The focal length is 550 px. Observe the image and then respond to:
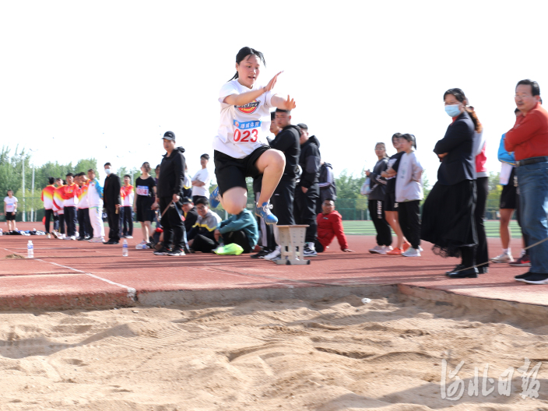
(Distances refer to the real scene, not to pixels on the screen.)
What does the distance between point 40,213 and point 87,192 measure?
4524 centimetres

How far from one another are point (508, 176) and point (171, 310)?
5249mm

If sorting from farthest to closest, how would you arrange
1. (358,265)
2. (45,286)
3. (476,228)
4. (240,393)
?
(358,265)
(476,228)
(45,286)
(240,393)

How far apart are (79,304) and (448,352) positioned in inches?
101

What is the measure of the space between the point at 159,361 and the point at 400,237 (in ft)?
22.8

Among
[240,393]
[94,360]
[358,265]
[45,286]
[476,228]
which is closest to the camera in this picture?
[240,393]

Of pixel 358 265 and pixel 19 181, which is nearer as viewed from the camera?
pixel 358 265

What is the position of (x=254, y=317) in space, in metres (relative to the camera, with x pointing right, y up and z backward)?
(-0.13, -0.77, -3.80)

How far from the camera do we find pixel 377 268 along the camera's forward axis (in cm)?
623

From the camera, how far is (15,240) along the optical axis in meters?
16.4

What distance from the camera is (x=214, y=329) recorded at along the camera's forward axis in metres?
3.44

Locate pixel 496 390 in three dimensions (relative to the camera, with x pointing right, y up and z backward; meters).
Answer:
(0.93, -0.78, -2.34)

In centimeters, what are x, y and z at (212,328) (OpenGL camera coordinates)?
(-39, -77, -346)

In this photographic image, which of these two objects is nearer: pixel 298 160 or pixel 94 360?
pixel 94 360

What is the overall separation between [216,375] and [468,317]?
2.04 m

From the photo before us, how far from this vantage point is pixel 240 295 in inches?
172

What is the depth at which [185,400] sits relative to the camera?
224 cm

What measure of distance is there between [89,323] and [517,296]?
2.98 m

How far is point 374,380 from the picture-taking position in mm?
2471

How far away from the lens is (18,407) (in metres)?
2.13

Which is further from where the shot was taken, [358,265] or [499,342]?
[358,265]

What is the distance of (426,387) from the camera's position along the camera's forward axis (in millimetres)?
2376

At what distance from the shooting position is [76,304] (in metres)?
3.99
